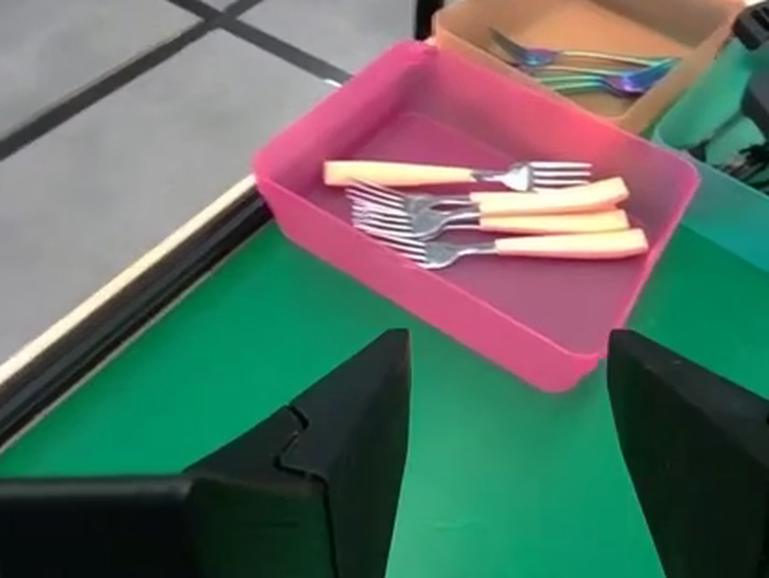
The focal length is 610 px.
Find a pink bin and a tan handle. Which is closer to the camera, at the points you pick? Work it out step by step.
Pink bin: pixel (425, 109), depth ≈ 52.3 cm
Tan handle: pixel (397, 174), depth ≈ 46.2 cm
Comparison: 46.2 < 52.3
Closer to the camera: tan handle
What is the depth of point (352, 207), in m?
0.453
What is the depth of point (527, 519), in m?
0.332
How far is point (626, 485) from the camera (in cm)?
34.6
